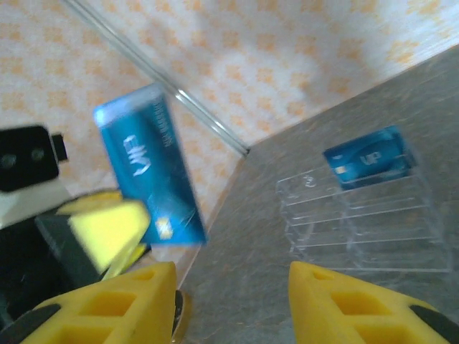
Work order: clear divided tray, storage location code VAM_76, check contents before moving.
Prompt: Determine the length of the flat rectangular blue card at (147,173).
Response: 3.4 inches

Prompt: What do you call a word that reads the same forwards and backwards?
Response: A word that reads the same in both directions is called a palindrome.

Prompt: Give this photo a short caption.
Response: A robot's view of a clear divided tray and blue items on a grey surface.

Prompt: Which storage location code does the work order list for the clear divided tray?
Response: The work order lists storage location code VAM_76.

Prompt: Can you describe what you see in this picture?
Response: Two yellow gripper fingers face a grey surface with a clear plastic divided tray, while a blue rectangular item is up at the left and another blue one rests in the tray.

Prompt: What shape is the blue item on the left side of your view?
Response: A flat rectangle

